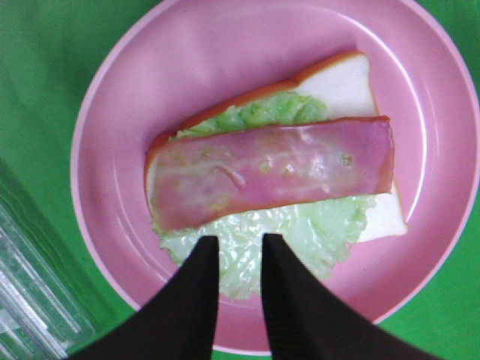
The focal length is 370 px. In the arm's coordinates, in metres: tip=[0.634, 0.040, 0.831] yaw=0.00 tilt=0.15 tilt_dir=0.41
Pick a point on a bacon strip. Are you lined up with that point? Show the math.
Bacon strip: at (274, 172)
Where the gripper would land: (218, 188)
Error right in the picture: about 0.027 m
Error up in the picture: about 0.007 m
Picture right, in the arm's axes = (cos(yaw), sin(yaw)) = (cos(0.00), sin(0.00)) = (1.000, 0.000)
Picture up, in the arm's axes = (-sin(yaw), cos(yaw)) = (0.000, 1.000)
Move = error right * picture right + error up * picture up = 0.027 * (1.000, 0.000) + 0.007 * (0.000, 1.000) = (0.027, 0.007) m
New position = tip + move = (0.634, 0.040) + (0.027, 0.007) = (0.661, 0.047) m
Distance to move = sqrt(0.027^2 + 0.007^2) = 0.028 m
Lined up (within 0.02 m)? 0.028 >= 0.02, so no
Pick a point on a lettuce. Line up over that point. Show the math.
Lettuce: at (300, 229)
Where the gripper would land: (218, 188)
Error right in the picture: about 0.044 m
Error up in the picture: about -0.026 m
Picture right, in the arm's axes = (cos(yaw), sin(yaw)) = (cos(0.00), sin(0.00)) = (1.000, 0.000)
Picture up, in the arm's axes = (-sin(yaw), cos(yaw)) = (0.000, 1.000)
Move = error right * picture right + error up * picture up = 0.044 * (1.000, 0.000) + (-0.026) * (0.000, 1.000) = (0.044, -0.026) m
New position = tip + move = (0.634, 0.040) + (0.044, -0.026) = (0.678, 0.014) m
Distance to move = sqrt(0.044^2 + (-0.026)^2) = 0.051 m
Lined up already (within 0.02 m)? 0.051 >= 0.02, so no
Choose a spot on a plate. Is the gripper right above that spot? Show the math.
Plate: at (226, 52)
Where the gripper would land: (218, 188)
Error right in the picture: about 0.006 m
Error up in the picture: about 0.063 m
Picture right, in the arm's axes = (cos(yaw), sin(yaw)) = (cos(0.00), sin(0.00)) = (1.000, 0.000)
Picture up, in the arm's axes = (-sin(yaw), cos(yaw)) = (0.000, 1.000)
Move = error right * picture right + error up * picture up = 0.006 * (1.000, 0.000) + 0.063 * (0.000, 1.000) = (0.006, 0.063) m
New position = tip + move = (0.634, 0.040) + (0.006, 0.063) = (0.640, 0.103) m
Distance to move = sqrt(0.006^2 + 0.063^2) = 0.063 m
Lined up (within 0.02 m)? 0.063 >= 0.02, so no
